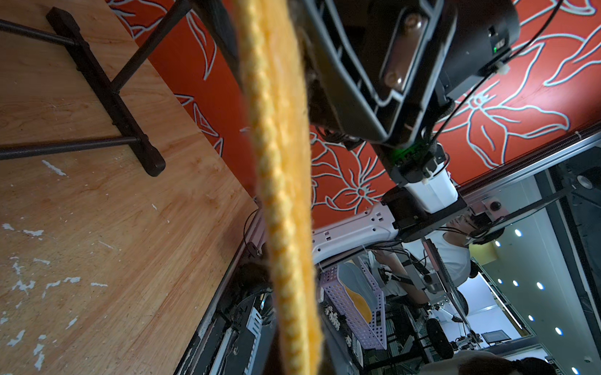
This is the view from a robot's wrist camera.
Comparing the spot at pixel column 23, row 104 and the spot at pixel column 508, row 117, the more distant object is the spot at pixel column 508, row 117.
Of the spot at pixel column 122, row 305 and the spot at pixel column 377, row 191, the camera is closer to the spot at pixel column 122, row 305.
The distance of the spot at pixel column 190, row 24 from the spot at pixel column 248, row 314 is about 689 mm.
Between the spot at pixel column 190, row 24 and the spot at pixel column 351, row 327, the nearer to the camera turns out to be the spot at pixel column 190, row 24.
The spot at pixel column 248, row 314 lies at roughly 486 mm from the camera.
